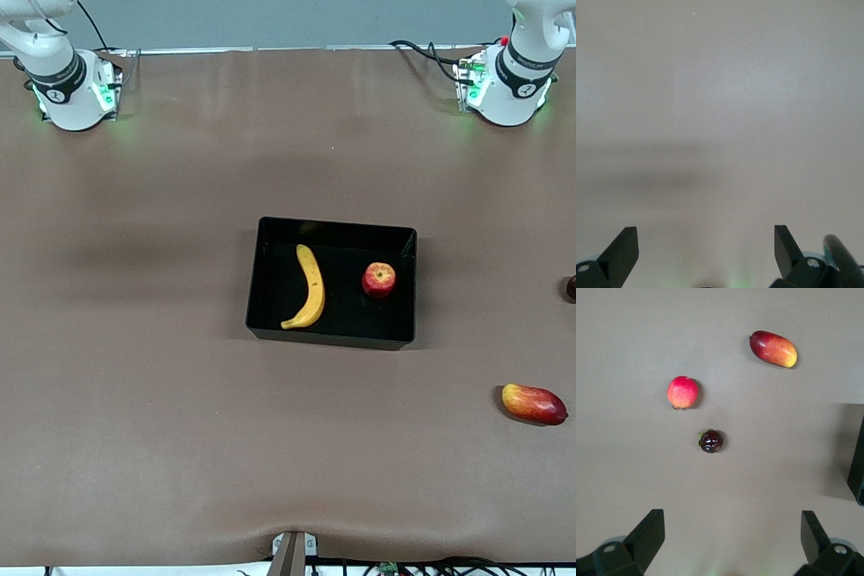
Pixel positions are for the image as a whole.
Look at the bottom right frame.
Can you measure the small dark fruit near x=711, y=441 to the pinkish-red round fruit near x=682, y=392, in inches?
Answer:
Around 5 in, point to point.
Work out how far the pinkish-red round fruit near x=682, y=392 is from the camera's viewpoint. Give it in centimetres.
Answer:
It's 56 cm away.
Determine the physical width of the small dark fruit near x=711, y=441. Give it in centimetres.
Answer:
6 cm or so.
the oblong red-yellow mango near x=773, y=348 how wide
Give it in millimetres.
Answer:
Approximately 64 mm.
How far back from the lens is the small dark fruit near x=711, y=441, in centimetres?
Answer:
About 59 cm.
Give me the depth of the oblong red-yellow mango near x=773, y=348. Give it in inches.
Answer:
Around 21 in.
